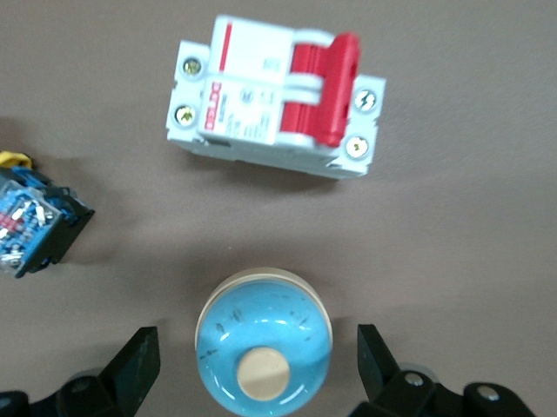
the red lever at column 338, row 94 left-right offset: Right by 2.6 cm.
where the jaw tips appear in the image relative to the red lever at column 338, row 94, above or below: Below.
